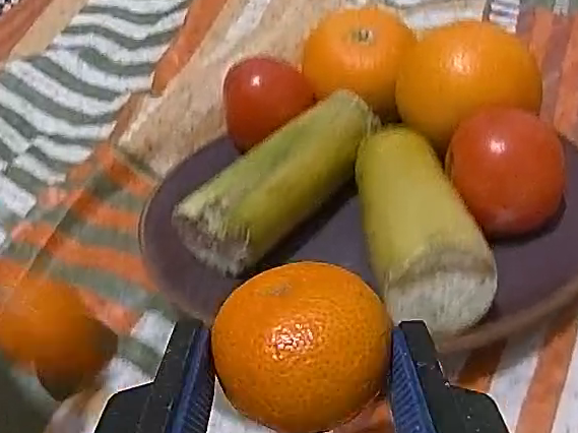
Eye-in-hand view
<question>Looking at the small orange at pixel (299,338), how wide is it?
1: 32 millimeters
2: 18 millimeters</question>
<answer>1: 32 millimeters</answer>
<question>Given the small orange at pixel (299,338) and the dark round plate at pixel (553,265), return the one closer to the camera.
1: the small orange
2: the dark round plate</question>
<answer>1: the small orange</answer>
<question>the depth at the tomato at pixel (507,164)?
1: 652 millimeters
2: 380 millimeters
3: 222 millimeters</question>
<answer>3: 222 millimeters</answer>
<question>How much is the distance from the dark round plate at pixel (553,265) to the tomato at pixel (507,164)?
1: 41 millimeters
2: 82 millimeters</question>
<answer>1: 41 millimeters</answer>
